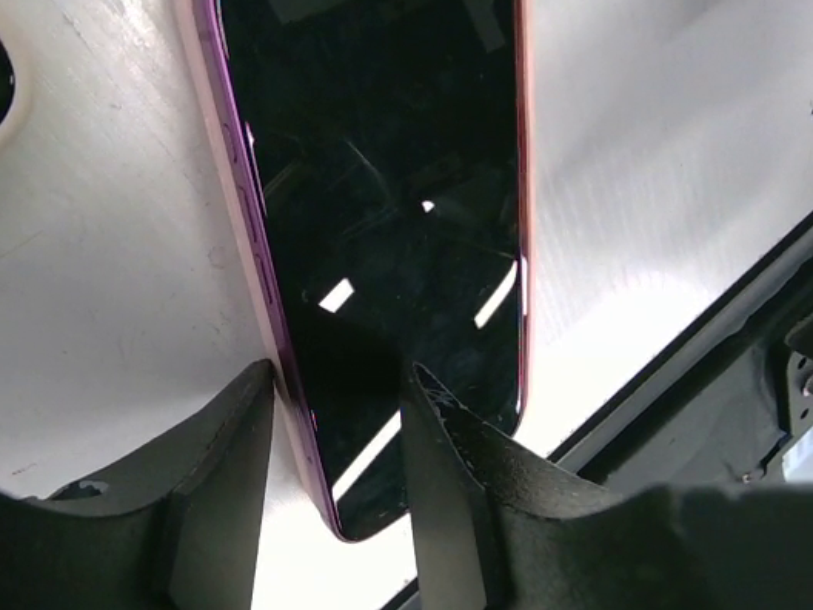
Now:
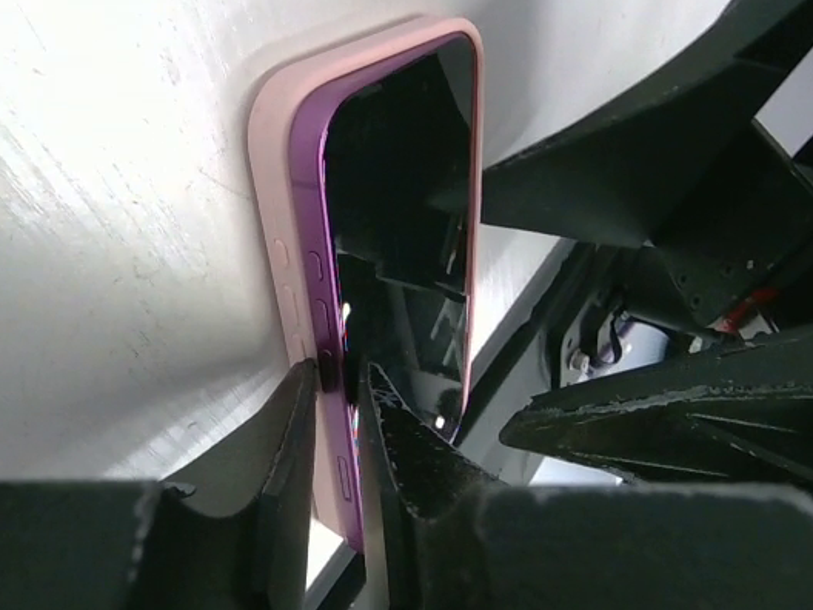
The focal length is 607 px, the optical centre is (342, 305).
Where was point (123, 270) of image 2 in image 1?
[197, 262]
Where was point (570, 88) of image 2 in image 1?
[789, 55]
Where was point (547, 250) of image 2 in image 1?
[761, 251]
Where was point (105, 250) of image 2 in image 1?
[178, 245]
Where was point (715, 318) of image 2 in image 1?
out of view
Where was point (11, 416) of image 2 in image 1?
[108, 372]
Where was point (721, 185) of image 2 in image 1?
out of view
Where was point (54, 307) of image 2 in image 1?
[137, 290]
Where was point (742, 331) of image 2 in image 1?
out of view
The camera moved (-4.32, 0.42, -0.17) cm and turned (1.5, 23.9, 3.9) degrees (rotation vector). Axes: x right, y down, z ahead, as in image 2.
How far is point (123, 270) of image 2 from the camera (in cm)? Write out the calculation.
Same point in image 1: (197, 262)
Lens distortion: small
Corrected for the turn = (197, 262) rotated by (-1.5, -23.9, -3.9) degrees = (-123, 293)
Shift in x = -123 − 123 = -246 px
Pixels from centre = -123 − 342 = -465 px
Depth = (focal length × move right − pixels from centre × move ahead) ÷ shift = (607 × (-4.32) − (-465) × (-0.17)) ÷ (-246) = (-2622.24 − 79.05) ÷ (-246) = -2701.29 ÷ (-246) = 11.0 cm
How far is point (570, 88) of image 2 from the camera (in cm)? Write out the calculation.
Same point in image 1: (789, 55)
Lens distortion: small
Corrected for the turn = (789, 55) rotated by (-1.5, -23.9, -3.9) degrees = (461, 98)
Shift in x = 461 − 570 = -109 px
Pixels from centre = 461 − 342 = 119 px
Depth = (focal length × move right − pixels from centre × move ahead) ÷ shift = (607 × (-4.32) − 119 × (-0.17)) ÷ (-109) = (-2622.24 − (-20.23)) ÷ (-109) = -2602.01 ÷ (-109) = 23.9 cm
